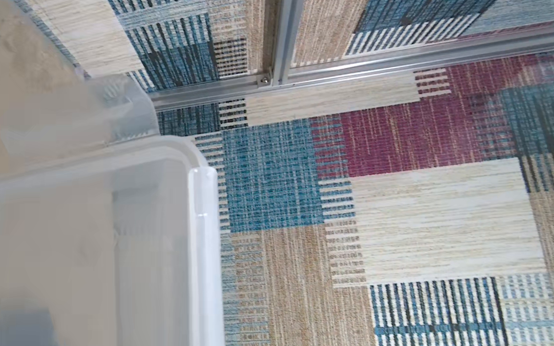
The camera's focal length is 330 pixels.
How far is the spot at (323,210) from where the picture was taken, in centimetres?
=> The camera is 71.3 cm from the spot at (323,210).
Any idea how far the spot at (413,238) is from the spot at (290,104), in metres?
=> Close to 0.352 m.
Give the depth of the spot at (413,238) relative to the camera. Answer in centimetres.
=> It's roughly 71.1 cm from the lens.
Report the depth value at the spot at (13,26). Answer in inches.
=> Close to 15.3 in.
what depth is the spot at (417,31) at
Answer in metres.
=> That's 0.699 m.
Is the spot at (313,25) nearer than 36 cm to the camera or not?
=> no
